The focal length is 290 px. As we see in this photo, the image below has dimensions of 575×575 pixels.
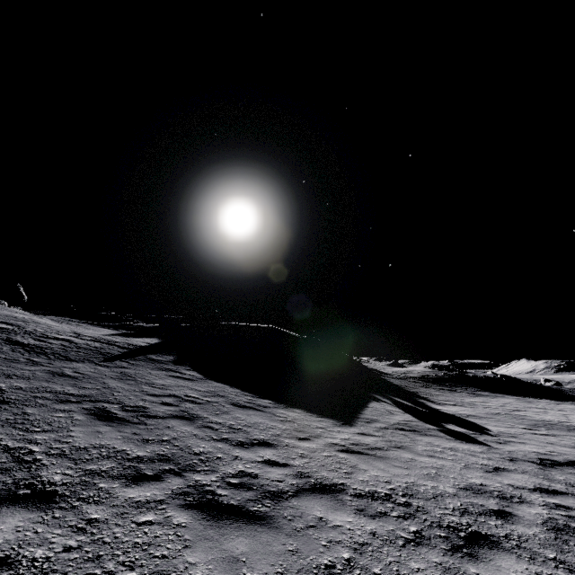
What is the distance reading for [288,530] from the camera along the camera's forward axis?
361 centimetres

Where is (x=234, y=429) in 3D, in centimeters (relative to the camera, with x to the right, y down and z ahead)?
(-135, 357, 725)

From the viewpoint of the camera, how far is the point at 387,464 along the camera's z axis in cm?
640

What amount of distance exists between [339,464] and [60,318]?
38196 millimetres

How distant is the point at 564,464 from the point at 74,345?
2041 centimetres

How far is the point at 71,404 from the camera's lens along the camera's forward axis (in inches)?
271

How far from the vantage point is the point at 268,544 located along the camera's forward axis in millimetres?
3312

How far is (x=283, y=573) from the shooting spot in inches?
115

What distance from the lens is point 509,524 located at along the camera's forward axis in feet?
14.8

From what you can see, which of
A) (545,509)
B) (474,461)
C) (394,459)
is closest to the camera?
(545,509)

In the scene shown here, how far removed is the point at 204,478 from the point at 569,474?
9.07m

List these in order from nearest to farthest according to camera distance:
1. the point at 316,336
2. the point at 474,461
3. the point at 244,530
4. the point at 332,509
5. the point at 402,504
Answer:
the point at 244,530 < the point at 332,509 < the point at 402,504 < the point at 474,461 < the point at 316,336

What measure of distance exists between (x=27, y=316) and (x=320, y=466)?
2944 cm

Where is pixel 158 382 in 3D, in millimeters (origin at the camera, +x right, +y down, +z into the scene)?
(-4807, 3534, 10719)

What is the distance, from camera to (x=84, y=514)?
3381 millimetres

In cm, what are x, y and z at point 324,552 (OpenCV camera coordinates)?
(43, 304, 329)

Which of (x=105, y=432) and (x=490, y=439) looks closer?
(x=105, y=432)

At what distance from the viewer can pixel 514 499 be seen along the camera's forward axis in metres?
5.43

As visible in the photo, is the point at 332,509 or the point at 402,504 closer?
the point at 332,509

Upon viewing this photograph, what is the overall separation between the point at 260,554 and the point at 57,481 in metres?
2.98

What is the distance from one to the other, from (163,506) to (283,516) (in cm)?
159

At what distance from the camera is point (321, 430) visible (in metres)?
8.44

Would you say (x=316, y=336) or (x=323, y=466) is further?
(x=316, y=336)
